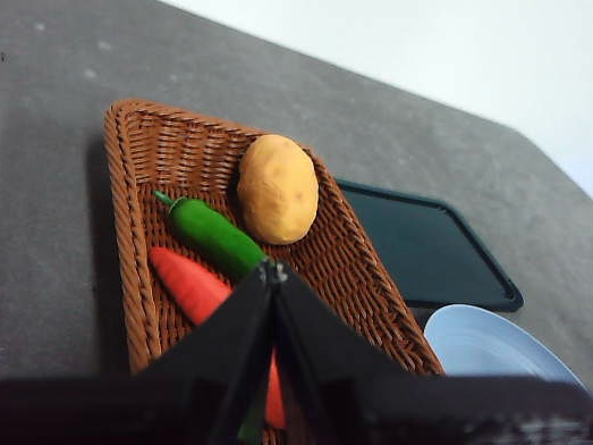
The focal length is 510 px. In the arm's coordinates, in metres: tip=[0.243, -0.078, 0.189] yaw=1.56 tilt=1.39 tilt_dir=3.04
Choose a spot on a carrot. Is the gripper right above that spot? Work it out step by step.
Carrot: at (197, 291)
Spot straight below the gripper: below the picture
Error right in the picture ≈ 0.021 m
Error up in the picture ≈ 0.128 m
Picture right, in the arm's axes = (cos(yaw), sin(yaw)) = (cos(1.56), sin(1.56)) = (0.011, 1.000)
Picture up, in the arm's axes = (-sin(yaw), cos(yaw)) = (-1.000, 0.011)
Move = error right × picture right + error up × picture up = 0.021 × (0.011, 1.000) + 0.128 × (-1.000, 0.011) = (-0.128, 0.022) m
Goal = tip + move = (0.243, -0.078) + (-0.128, 0.022) = (0.115, -0.056) m
Length of the move = √((-0.128)² + 0.022²) = 0.130 m
Lined up (within 0.02 m)? 0.130 ≥ 0.02, so no
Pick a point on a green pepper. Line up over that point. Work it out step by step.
Green pepper: at (202, 228)
Spot straight below the gripper: below the picture
Error right in the picture ≈ 0.015 m
Error up in the picture ≈ 0.183 m
Picture right, in the arm's axes = (cos(yaw), sin(yaw)) = (cos(1.56), sin(1.56)) = (0.011, 1.000)
Picture up, in the arm's axes = (-sin(yaw), cos(yaw)) = (-1.000, 0.011)
Move = error right × picture right + error up × picture up = 0.015 × (0.011, 1.000) + 0.183 × (-1.000, 0.011) = (-0.183, 0.017) m
Goal = tip + move = (0.243, -0.078) + (-0.183, 0.017) = (0.060, -0.061) m
Length of the move = √((-0.183)² + 0.017²) = 0.184 m
Lined up already (within 0.02 m)? 0.184 ≥ 0.02, so no
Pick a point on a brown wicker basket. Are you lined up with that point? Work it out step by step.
Brown wicker basket: at (175, 150)
Spot straight below the gripper: below the picture
Error right in the picture ≈ -0.020 m
Error up in the picture ≈ 0.265 m
Picture right, in the arm's axes = (cos(yaw), sin(yaw)) = (cos(1.56), sin(1.56)) = (0.011, 1.000)
Picture up, in the arm's axes = (-sin(yaw), cos(yaw)) = (-1.000, 0.011)
Move = error right × picture right + error up × picture up = -0.020 × (0.011, 1.000) + 0.265 × (-1.000, 0.011) = (-0.265, -0.017) m
Goal = tip + move = (0.243, -0.078) + (-0.265, -0.017) = (-0.022, -0.095) m
Length of the move = √((-0.265)² + (-0.017)²) = 0.266 m
Lined up (within 0.02 m)? 0.266 ≥ 0.02, so no
